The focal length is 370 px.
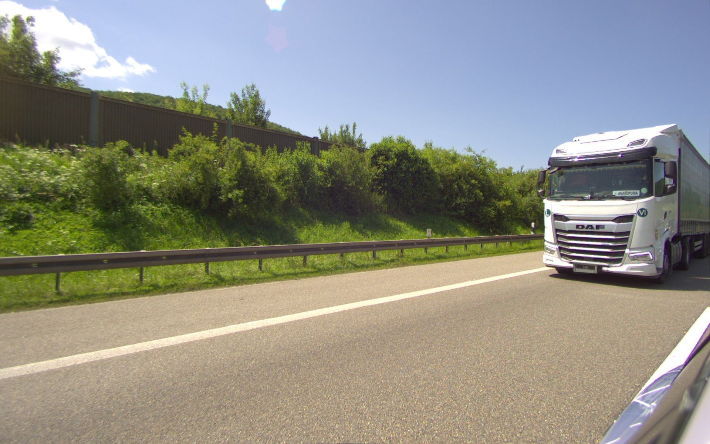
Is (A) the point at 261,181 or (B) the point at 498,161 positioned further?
(B) the point at 498,161

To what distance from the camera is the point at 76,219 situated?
9.75 meters

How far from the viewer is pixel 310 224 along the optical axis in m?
14.5

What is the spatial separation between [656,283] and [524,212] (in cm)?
1878

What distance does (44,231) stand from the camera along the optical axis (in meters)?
9.09

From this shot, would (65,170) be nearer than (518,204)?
Yes

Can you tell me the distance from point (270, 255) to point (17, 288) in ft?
15.2

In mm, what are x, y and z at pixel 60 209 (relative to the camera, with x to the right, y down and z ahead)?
(-7777, -218, 9869)

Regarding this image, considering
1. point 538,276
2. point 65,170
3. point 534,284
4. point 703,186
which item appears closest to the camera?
point 534,284

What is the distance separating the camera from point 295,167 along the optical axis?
15.8 m

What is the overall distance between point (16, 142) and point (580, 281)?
16.8 m

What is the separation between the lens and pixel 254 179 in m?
12.7

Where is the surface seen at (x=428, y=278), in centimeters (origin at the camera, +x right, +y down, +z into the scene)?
(193, 144, 906)

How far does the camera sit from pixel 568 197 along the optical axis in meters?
9.49

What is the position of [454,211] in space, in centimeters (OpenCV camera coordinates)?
(605, -33, 2125)

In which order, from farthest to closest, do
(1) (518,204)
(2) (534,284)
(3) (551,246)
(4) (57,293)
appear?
(1) (518,204) > (3) (551,246) > (2) (534,284) > (4) (57,293)

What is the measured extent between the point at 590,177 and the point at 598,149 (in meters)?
1.49

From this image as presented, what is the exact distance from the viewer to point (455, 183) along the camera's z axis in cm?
2178

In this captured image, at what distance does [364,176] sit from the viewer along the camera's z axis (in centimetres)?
1722

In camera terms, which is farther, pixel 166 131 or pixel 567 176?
pixel 166 131

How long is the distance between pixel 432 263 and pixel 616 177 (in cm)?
579

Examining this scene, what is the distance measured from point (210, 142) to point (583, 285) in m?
12.3

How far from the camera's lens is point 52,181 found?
32.8ft
